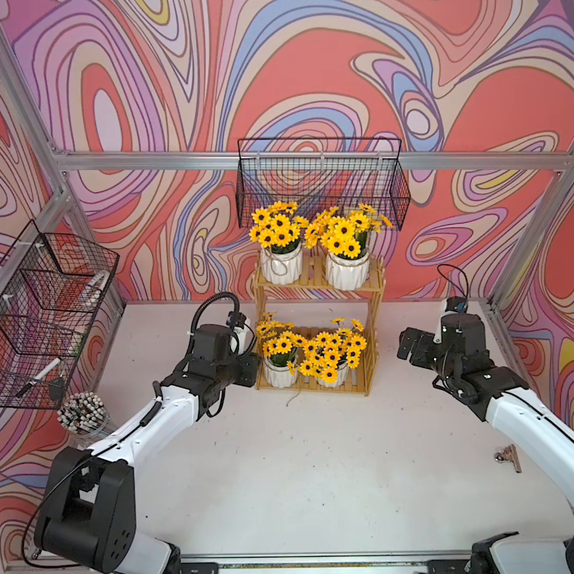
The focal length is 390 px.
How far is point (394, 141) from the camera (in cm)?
90.4
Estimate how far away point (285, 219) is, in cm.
76.8
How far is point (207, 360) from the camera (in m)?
0.676
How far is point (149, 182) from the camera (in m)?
0.971
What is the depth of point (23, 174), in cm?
83.5
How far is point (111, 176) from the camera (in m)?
0.955
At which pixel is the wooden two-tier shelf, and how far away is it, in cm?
(312, 334), 89.9 cm
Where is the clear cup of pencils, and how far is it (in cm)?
(84, 415), 77.1 cm
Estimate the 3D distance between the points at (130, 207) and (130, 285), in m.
0.275
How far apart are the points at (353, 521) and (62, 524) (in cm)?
57.1
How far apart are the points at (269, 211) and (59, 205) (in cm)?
52.2
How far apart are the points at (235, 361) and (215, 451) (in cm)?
26.8
